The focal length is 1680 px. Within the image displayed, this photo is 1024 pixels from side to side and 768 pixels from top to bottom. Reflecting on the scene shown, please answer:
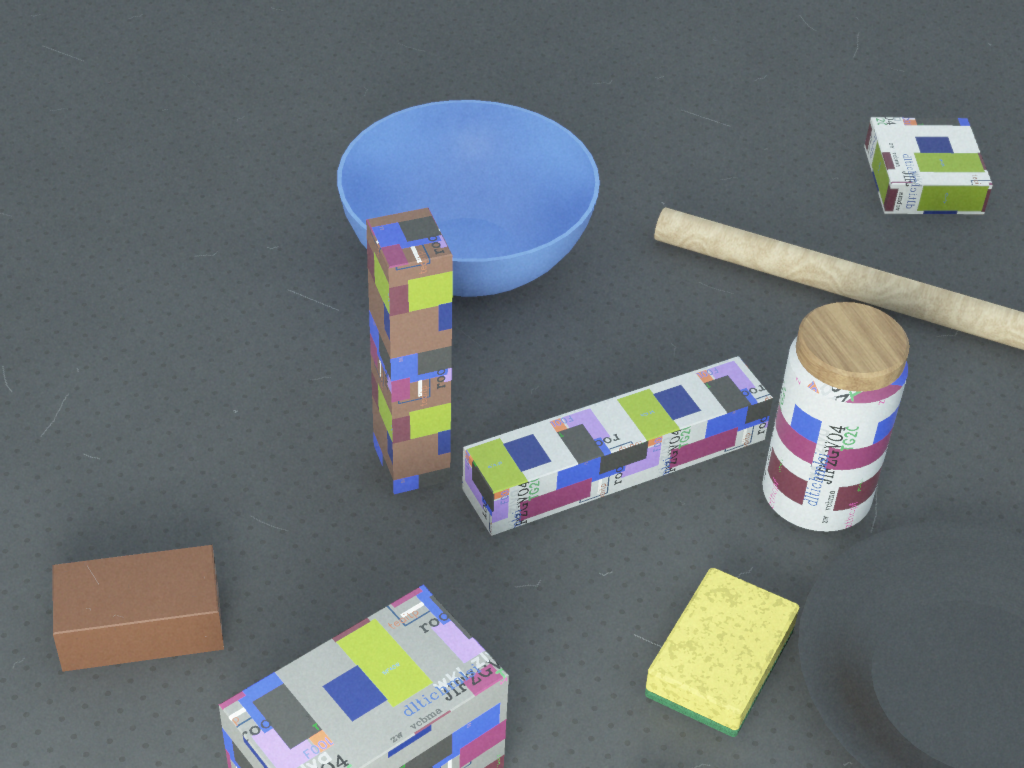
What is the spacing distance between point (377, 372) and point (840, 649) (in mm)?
321

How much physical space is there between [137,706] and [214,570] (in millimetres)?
87

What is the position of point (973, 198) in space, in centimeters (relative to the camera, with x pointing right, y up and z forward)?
(35.0, 14.1, 127.7)

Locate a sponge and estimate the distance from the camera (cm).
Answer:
(721, 651), 95.6 cm

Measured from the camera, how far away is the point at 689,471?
1.089m

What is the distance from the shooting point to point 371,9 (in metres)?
1.465

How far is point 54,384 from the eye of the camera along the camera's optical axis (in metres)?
1.126

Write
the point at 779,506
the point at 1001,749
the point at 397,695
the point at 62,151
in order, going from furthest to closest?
the point at 62,151
the point at 779,506
the point at 1001,749
the point at 397,695

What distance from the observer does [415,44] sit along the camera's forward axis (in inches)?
56.23

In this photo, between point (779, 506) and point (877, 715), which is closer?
point (877, 715)

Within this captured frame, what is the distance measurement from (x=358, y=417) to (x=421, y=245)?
0.201 meters

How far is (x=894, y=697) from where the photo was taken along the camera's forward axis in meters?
0.964

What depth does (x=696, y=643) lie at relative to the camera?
960mm

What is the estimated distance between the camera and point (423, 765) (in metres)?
0.849

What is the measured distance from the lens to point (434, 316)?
38.20 inches

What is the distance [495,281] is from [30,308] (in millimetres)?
328

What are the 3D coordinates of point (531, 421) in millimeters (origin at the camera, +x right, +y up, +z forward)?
(13, -25, 1116)

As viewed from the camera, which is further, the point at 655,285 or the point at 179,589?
the point at 655,285
